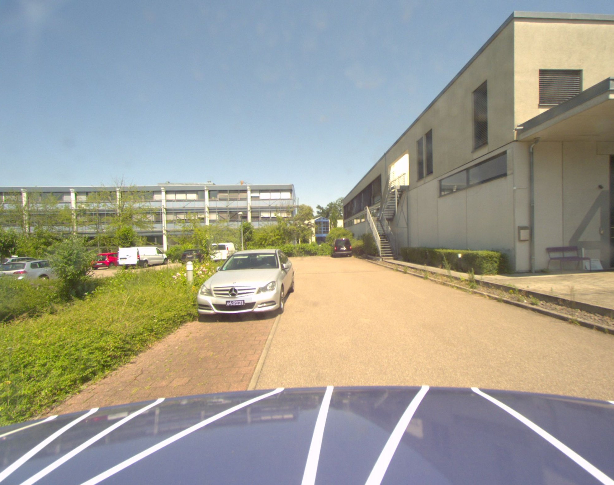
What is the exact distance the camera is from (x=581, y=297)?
6199 mm

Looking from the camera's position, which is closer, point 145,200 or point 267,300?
point 267,300

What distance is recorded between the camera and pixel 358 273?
1456cm

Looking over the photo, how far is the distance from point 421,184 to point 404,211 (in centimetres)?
347

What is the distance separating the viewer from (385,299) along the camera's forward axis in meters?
7.88

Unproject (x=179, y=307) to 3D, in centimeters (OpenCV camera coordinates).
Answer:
(-275, 142, 641)

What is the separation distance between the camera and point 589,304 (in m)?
5.55

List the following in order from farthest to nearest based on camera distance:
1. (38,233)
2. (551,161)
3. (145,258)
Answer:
1. (38,233)
2. (145,258)
3. (551,161)

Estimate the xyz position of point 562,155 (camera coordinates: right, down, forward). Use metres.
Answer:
(9.19, -3.12, 9.38)

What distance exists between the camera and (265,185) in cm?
4196

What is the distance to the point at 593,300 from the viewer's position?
19.1 ft

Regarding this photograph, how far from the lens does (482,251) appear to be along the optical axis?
11.3m

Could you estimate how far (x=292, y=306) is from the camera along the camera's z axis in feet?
25.2

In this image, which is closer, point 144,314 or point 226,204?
point 144,314

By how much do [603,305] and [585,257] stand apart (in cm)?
550

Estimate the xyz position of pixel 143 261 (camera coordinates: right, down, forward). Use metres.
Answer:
(-14.00, 1.66, 25.71)

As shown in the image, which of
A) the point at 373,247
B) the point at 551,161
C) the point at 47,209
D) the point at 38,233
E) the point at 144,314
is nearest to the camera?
the point at 144,314

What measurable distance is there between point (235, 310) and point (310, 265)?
15677 millimetres

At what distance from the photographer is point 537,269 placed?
937 cm

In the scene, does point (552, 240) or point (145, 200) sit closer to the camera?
point (552, 240)

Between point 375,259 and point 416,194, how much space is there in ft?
18.3

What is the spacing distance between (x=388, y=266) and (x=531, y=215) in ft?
27.0

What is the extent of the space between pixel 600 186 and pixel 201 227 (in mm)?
33635
